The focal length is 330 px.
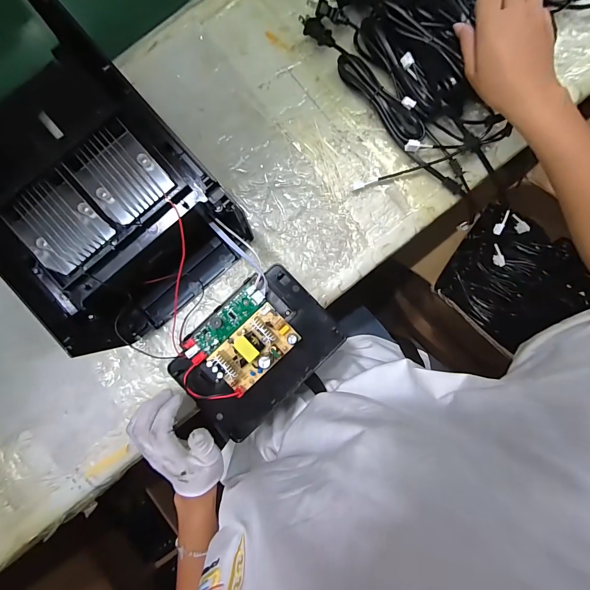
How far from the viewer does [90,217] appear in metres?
0.322

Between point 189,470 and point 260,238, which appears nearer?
point 189,470

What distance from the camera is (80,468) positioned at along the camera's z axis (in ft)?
1.340

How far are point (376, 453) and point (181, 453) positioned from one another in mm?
200

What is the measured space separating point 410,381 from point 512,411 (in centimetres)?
12.5

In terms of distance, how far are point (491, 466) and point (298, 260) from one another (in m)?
0.285

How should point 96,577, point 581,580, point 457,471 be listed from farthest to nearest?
1. point 96,577
2. point 457,471
3. point 581,580

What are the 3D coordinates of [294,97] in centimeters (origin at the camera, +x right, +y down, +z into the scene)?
(0.0, -25.6, 42.9)

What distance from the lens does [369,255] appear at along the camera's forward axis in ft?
1.381

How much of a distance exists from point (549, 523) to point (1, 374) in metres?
0.554

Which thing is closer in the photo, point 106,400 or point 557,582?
point 557,582

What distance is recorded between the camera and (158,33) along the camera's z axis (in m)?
0.437

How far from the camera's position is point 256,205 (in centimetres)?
42.6

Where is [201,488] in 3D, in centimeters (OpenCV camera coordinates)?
(-10.6, 22.1, 37.7)

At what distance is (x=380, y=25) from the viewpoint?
40.3 cm

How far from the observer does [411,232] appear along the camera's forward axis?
424 mm

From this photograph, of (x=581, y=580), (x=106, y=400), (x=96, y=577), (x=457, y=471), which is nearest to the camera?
(x=581, y=580)

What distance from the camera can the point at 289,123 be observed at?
42.8cm

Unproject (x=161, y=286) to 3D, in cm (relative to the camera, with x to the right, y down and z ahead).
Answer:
(-16.7, -1.0, 41.4)

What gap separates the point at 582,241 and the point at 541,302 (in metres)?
0.536

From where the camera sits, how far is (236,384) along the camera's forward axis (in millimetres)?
389

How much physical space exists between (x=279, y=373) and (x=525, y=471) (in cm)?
25.8

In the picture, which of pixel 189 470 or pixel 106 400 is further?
pixel 106 400
